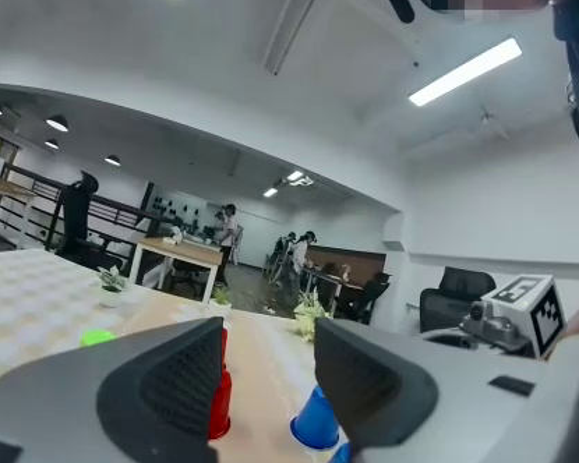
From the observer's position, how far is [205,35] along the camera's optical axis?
2.167 meters

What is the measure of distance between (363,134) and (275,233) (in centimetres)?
314.1

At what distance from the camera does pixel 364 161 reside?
3.150 m

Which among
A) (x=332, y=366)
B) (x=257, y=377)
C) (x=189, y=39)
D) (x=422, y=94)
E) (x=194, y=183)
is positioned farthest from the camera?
(x=194, y=183)

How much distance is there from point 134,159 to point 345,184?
16.081ft

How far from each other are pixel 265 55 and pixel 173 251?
2726mm

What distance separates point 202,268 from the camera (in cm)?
306.1

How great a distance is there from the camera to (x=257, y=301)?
11.962 feet

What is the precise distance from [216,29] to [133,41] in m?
1.272

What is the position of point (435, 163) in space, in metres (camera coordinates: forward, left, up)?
(3.071, -2.463, 1.089)

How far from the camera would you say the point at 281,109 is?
8.786 feet

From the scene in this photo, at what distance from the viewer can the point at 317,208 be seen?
5554 millimetres

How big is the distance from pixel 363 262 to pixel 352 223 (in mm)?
1169

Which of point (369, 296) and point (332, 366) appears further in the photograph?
point (369, 296)

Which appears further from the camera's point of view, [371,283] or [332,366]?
[371,283]

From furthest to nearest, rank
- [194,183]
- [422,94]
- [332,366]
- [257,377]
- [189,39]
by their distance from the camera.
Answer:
[194,183] → [189,39] → [422,94] → [257,377] → [332,366]

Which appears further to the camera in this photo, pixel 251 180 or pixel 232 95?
pixel 251 180

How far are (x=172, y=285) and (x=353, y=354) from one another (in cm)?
343.7

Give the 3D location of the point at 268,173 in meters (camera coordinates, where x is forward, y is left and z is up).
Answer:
(5.307, 0.533, 1.507)

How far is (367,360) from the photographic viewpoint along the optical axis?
0.083 meters

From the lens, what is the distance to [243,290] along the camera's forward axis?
13.365 ft

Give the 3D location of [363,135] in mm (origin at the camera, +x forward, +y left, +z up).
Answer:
(3178, -1230, 1546)

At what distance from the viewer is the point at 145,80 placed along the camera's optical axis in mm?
1992
